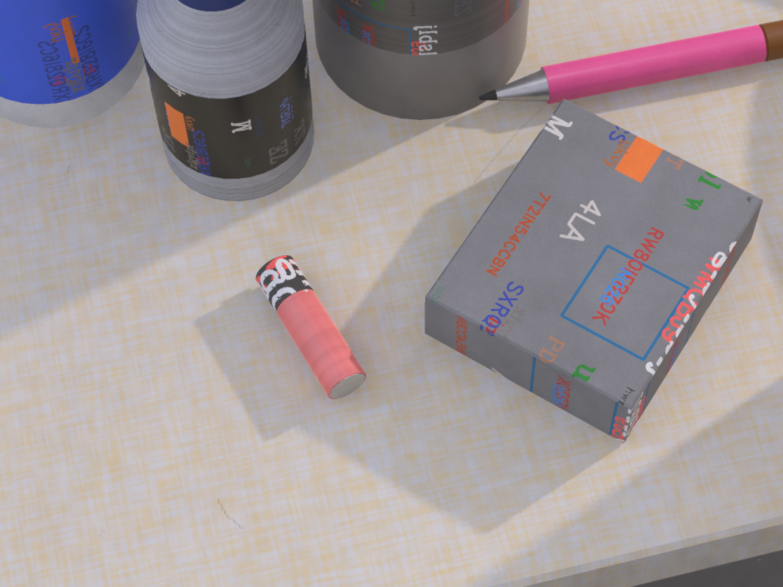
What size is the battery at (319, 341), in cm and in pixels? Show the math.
Physical size ≈ 5.2 cm
Edge pixels: (269, 261), (351, 392)
Apparent size = sqrt((351 - 269)^2 + (392 - 261)^2) = 155 px
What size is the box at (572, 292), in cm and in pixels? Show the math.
Physical size ≈ 9.2 cm
Edge pixels: (516, 383), (662, 149)
Apparent size = sqrt((662 - 516)^2 + (383 - 149)^2) = 276 px
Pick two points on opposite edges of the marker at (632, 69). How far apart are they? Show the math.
Physical size ≈ 1.3 cm
Edge pixels: (629, 50), (636, 86)
Apparent size = sqrt((636 - 629)^2 + (86 - 50)^2) = 37 px
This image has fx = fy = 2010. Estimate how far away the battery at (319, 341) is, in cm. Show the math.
Depth = focal length * physical size / apparent size = 2010 * 5.2 / 155 = 67.4 cm
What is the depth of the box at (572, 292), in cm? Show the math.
Depth = focal length * physical size / apparent size = 2010 * 9.2 / 276 = 67.0 cm
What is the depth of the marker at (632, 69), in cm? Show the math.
Depth = focal length * physical size / apparent size = 2010 * 1.3 / 37 = 70.6 cm
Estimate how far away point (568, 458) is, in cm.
64.3
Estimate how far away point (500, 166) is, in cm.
69.4
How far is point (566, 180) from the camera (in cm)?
65.9
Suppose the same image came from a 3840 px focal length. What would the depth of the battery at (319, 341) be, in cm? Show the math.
Depth = focal length * physical size / apparent size = 3840 * 5.2 / 155 = 128.8 cm
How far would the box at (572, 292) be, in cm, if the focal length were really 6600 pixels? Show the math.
Depth = focal length * physical size / apparent size = 6600 * 9.2 / 276 = 220.0 cm
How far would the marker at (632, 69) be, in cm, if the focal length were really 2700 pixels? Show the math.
Depth = focal length * physical size / apparent size = 2700 * 1.3 / 37 = 94.9 cm
